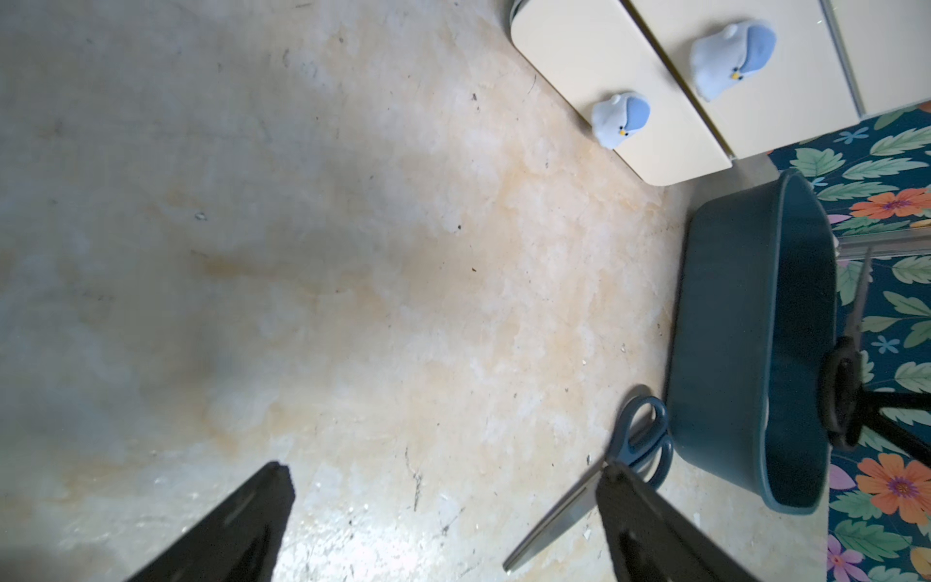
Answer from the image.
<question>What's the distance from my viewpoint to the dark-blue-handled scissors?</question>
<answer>Around 231 millimetres.</answer>
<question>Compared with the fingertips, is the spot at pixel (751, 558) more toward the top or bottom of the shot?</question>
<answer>The spot at pixel (751, 558) is closer to the bottom edge than the fingertips.</answer>
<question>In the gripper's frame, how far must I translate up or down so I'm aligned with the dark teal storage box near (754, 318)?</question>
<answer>Move 28 millimetres down.</answer>
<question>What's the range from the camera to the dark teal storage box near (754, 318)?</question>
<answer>I'd say 224 millimetres.</answer>
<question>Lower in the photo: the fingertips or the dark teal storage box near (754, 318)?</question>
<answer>In the photo, the fingertips appear lower than the dark teal storage box near (754, 318).</answer>
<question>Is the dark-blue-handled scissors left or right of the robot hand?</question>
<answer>Easy: right.</answer>
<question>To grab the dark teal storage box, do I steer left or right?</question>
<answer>Right for the dark teal storage box.</answer>
